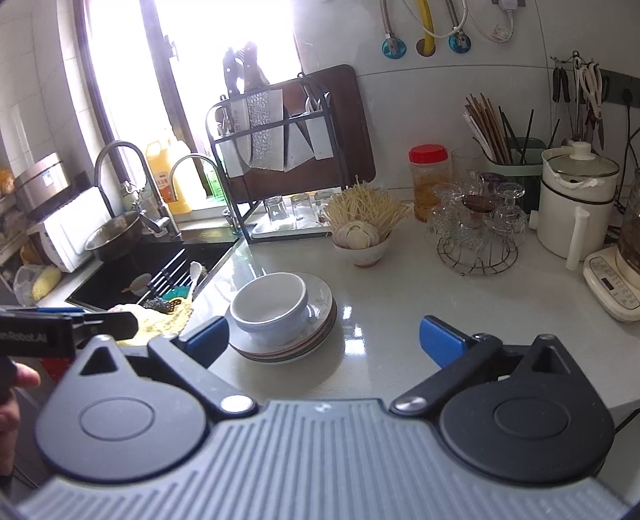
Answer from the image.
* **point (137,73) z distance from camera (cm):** 90.5
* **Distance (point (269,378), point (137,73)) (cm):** 126.7
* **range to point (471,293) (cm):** 44.9
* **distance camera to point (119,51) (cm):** 85.7
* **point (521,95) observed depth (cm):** 51.7
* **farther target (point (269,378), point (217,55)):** point (217,55)
